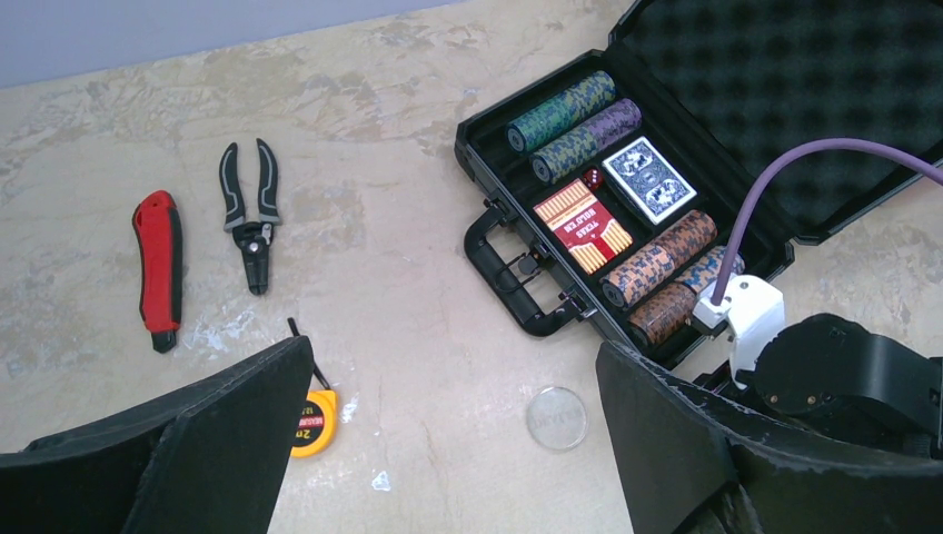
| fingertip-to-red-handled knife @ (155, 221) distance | 45.0cm |
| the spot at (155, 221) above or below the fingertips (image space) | above |
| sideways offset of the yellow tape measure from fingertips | left by 13.3cm |
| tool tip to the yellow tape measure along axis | 10.9cm |
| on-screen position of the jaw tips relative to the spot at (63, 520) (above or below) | above |
